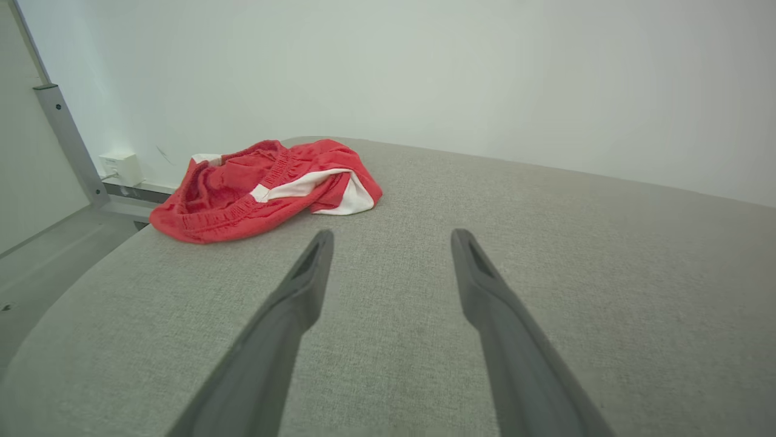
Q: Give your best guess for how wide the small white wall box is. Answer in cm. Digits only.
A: 10.2
